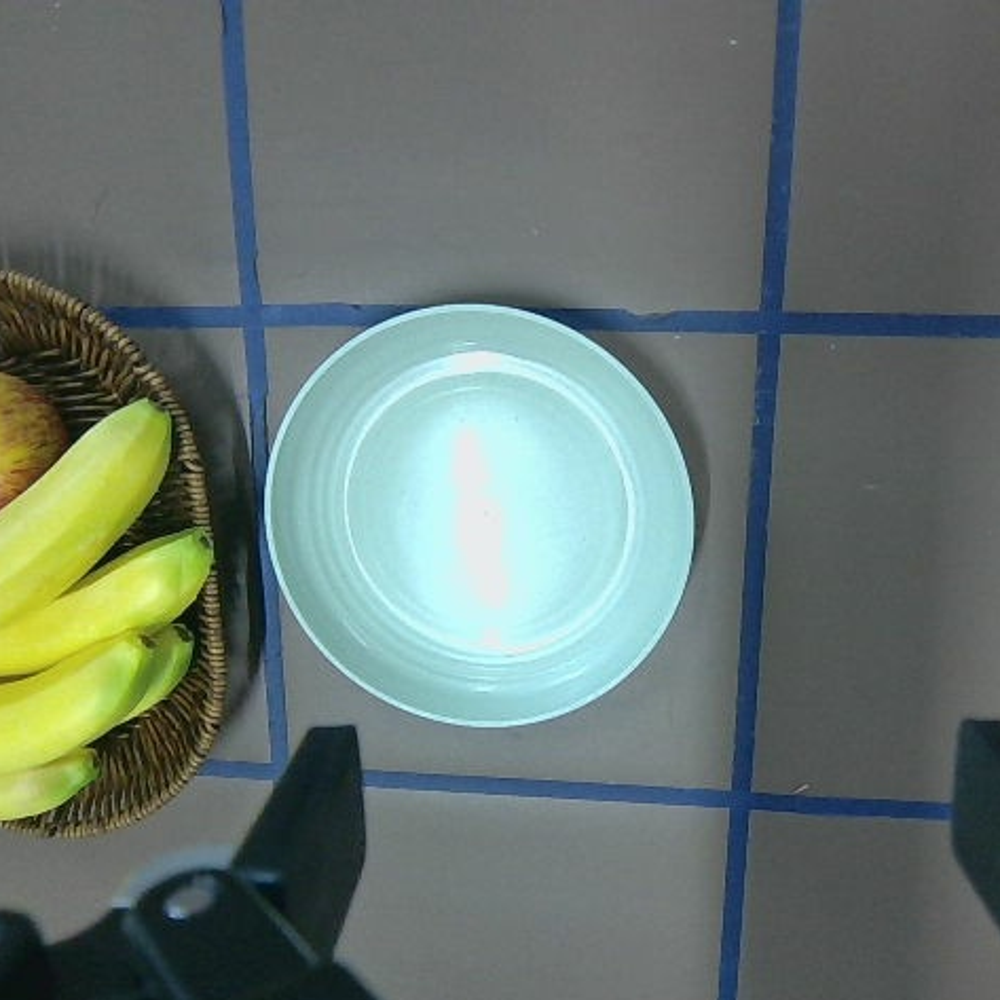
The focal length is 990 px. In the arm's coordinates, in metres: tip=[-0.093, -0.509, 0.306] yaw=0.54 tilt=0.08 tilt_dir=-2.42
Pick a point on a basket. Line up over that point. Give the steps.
Basket: pixel (96, 352)
Going straight down, the gripper lands at: (674, 451)
Gap right in the image: about -0.262 m
Gap up in the image: about 0.047 m
Image right, in the arm's axes = (cos(yaw), sin(yaw)) = (cos(0.54), sin(0.54)) = (0.858, 0.514)
Image up, in the arm's axes = (-sin(yaw), cos(yaw)) = (-0.514, 0.858)
Move = gap right * image right + gap up * image up = -0.262 * (0.858, 0.514) + 0.047 * (-0.514, 0.858) = (-0.249, -0.094) m
New position = tip + move = (-0.093, -0.509) + (-0.249, -0.094) = (-0.342, -0.603) m
Length of the move = sqrt((-0.249)^2 + (-0.094)^2) = 0.266 m
Lined up before the move (within 0.02 m)? 0.266 >= 0.02, so no
